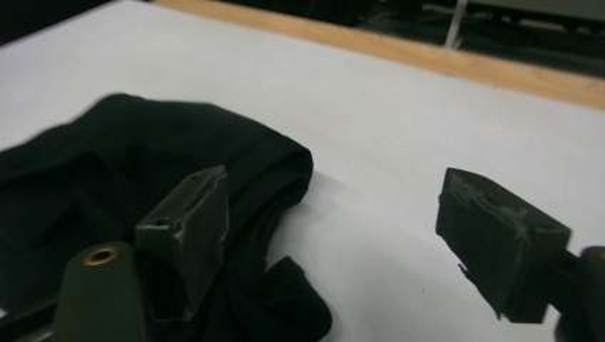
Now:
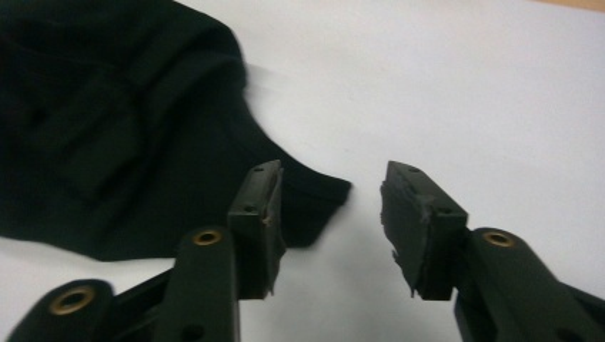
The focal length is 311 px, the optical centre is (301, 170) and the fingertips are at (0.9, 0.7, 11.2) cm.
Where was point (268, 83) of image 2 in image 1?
[337, 197]
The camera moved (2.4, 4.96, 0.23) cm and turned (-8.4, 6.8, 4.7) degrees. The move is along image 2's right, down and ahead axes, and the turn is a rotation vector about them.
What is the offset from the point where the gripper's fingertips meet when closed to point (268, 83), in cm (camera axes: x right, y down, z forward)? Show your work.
Same point in image 1: (337, 197)
Lens distortion: small
With the camera's turn undone = (337, 197) rotated by (8.4, -6.8, -4.7) degrees = (300, 150)
Disparity in y = 150 − 83 = 67 px
Pixels from centre = 150 − 170 = -20 px
Depth = (focal length × move down − pixels from centre × move ahead) ÷ disparity = (311 × 4.96 − (-20) × 0.23) ÷ 67 = (1542.56 − (-4.6)) ÷ 67 = 1547.16 ÷ 67 = 23.1 cm
Right of the camera = (x − centre x) × depth ÷ focal length = (268 − 301) × 23.1 ÷ 311 = -2.5 cm
Down from the camera = (y − centre y) × depth ÷ focal length = (83 − 170) × 23.1 ÷ 311 = -6.5 cm
From the fingertips = (right, down, depth) − fingertips = (-2.5, -6.5, 23.1) − (0.9, 0.7, 11.2) = (-3.4, -7.2, 11.9) cm
Between the fingers? no
